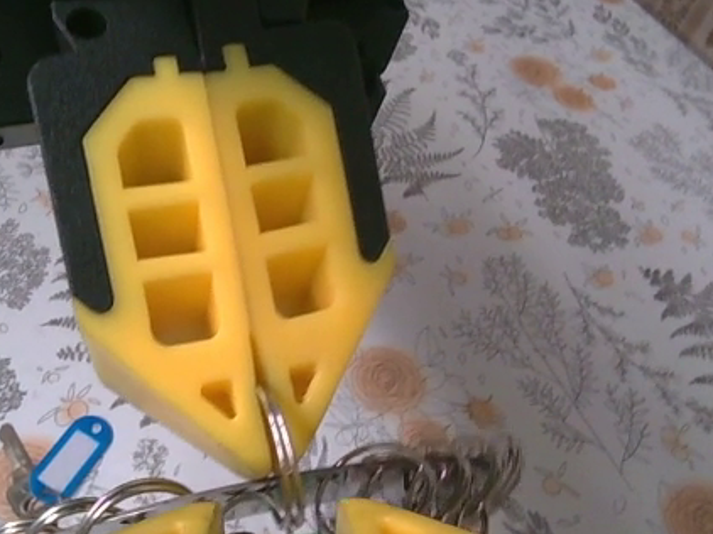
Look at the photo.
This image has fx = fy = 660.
Which one is deeper in the image, the floral desk at (x=607, y=298) or the blue-tagged key at (x=66, y=457)?
A) the floral desk
B) the blue-tagged key
A) the floral desk
Would a 1 cm slot accommodate the blue-tagged key at (x=66, y=457) widthwise?
A) No
B) Yes
A) No
How long is it, the blue-tagged key at (x=66, y=457)?
A) 9.7 cm
B) 4.9 cm
C) 2.5 cm
D) 1.3 cm
B) 4.9 cm
